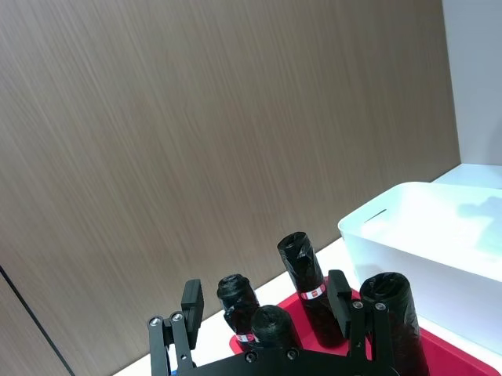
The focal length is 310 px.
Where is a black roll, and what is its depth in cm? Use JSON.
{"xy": [272, 327], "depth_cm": 27.3}
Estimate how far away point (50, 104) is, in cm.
43.0
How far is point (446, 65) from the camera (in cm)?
76.3
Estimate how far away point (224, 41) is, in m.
0.52
